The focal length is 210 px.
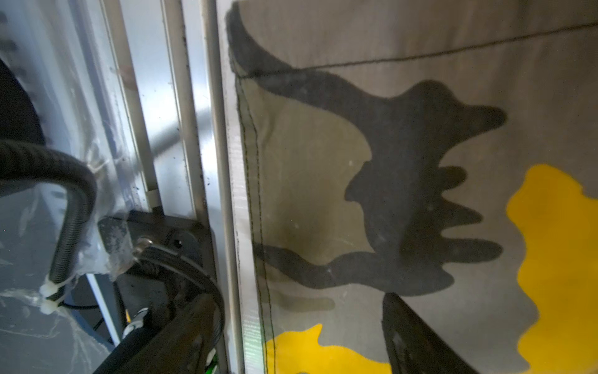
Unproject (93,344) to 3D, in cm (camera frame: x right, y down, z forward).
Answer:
(-19.1, 13.7, 19.4)

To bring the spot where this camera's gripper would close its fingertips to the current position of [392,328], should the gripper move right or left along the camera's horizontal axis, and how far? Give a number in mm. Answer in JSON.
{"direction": "right", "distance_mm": 39}

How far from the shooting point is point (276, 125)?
0.322 ft

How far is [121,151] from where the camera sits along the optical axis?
0.370 ft

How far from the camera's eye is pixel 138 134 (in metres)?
0.11

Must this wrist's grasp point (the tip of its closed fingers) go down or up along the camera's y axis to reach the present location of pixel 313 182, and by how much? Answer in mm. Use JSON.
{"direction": "up", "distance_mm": 53}

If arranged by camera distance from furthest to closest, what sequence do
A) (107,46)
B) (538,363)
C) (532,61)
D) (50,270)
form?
(50,270) → (538,363) → (107,46) → (532,61)

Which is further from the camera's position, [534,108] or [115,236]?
[115,236]

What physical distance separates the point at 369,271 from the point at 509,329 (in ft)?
0.26

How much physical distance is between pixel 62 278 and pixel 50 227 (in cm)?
3.6

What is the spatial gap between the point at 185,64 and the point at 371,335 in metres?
0.17

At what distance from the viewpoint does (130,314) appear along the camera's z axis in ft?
0.49

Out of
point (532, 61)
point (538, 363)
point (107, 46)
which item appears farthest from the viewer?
point (538, 363)

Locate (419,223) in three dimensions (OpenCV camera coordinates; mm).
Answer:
(59, 17, 101)

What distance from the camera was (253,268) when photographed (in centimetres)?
13.2

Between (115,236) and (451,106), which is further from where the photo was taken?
(115,236)

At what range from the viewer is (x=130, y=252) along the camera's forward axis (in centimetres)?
12.8

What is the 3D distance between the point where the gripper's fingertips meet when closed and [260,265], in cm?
4.3

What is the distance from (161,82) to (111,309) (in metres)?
0.19

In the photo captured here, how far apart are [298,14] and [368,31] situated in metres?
0.03

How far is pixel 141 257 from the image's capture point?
12.6 centimetres

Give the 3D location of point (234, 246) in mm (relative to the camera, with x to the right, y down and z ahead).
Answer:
(-39, 34, 129)

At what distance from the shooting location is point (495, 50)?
0.07 meters

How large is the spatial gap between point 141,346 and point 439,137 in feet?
0.71

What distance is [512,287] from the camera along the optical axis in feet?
0.34

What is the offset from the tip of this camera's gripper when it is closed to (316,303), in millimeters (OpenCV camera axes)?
(12, 18, 38)

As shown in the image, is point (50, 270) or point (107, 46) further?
point (50, 270)
